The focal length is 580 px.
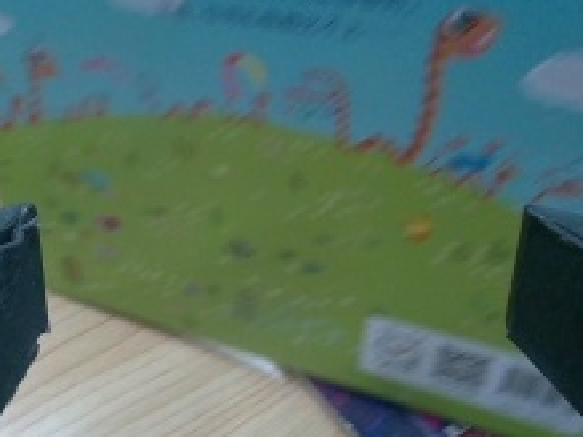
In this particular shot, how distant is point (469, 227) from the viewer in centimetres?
19.1

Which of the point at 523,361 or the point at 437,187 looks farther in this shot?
the point at 523,361

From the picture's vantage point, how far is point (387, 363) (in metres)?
0.239

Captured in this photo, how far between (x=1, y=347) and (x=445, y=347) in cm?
17.9

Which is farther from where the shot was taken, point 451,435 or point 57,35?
point 451,435

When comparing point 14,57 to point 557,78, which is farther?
point 14,57

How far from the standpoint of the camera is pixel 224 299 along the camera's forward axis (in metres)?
0.245

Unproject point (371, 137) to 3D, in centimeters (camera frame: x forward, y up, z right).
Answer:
(18.2, 2.5, 2.4)

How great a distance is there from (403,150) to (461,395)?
0.111 meters

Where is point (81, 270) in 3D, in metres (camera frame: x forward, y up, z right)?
(0.262, -0.024, -0.099)

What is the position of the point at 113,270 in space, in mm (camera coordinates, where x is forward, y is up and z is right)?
(255, -24, -81)

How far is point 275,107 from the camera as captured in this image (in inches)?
7.28

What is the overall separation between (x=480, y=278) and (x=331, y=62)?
88 millimetres

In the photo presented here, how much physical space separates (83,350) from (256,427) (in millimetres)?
86

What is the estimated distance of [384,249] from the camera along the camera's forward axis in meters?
0.205

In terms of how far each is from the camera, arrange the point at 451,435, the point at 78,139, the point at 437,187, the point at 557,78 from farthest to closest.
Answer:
the point at 451,435
the point at 78,139
the point at 437,187
the point at 557,78

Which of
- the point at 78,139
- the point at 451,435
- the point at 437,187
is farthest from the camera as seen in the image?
the point at 451,435

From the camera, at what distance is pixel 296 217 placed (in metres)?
0.208

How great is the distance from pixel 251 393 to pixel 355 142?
0.413 feet

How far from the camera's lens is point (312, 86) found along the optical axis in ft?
0.581

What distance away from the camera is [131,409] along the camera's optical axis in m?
0.238

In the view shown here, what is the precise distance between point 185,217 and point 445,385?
121 millimetres

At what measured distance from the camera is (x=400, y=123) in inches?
6.93
